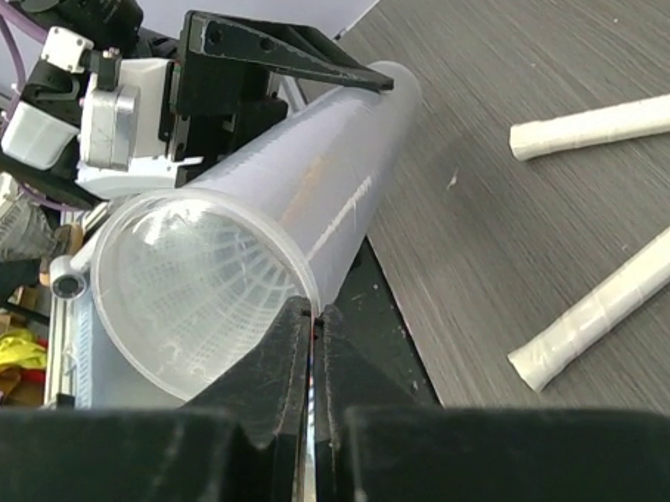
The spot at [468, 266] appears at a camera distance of 0.484 meters.
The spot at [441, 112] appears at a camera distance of 0.575 meters.
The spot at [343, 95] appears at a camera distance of 0.332 meters.
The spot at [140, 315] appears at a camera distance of 0.172 meters.
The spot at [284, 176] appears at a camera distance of 0.178 meters.
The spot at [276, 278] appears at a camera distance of 0.184 meters.
